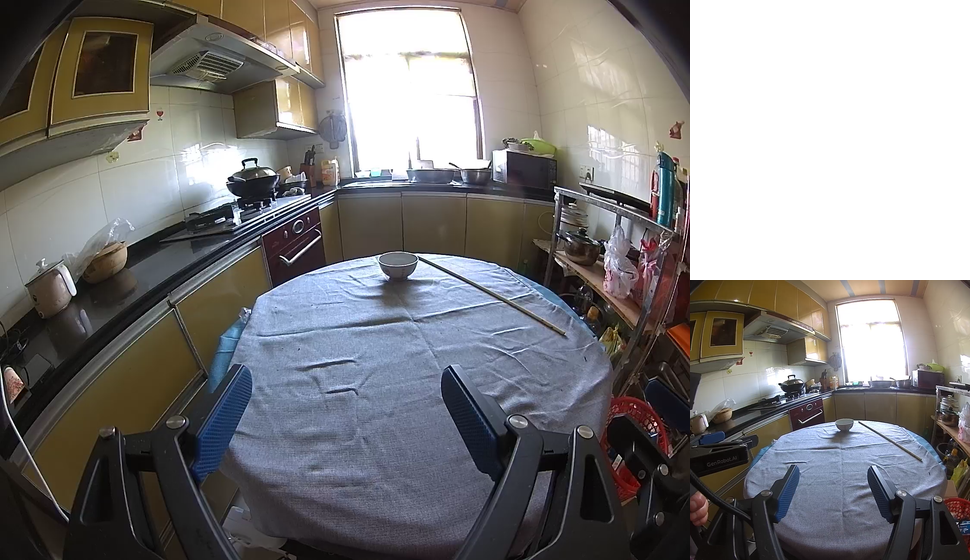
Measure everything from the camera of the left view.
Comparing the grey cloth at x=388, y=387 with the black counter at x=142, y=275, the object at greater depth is the black counter.
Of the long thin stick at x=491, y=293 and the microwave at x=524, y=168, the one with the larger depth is the microwave.
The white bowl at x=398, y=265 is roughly ten centimetres across.
